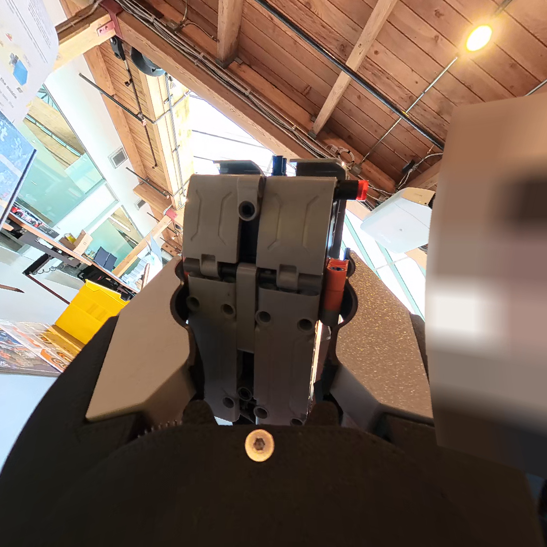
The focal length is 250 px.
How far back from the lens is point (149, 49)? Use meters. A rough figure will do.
I'd say 2.6 meters.

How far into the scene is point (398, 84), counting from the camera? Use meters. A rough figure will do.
2.2 meters, roughly.

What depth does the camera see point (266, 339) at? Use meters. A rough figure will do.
0.1 meters or so.

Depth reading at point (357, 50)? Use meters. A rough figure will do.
Depth: 1.9 meters.

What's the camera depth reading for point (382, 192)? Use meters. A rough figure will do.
It's about 2.8 meters away.

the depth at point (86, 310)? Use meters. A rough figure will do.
It's about 0.5 meters away.

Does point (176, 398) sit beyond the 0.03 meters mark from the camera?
yes

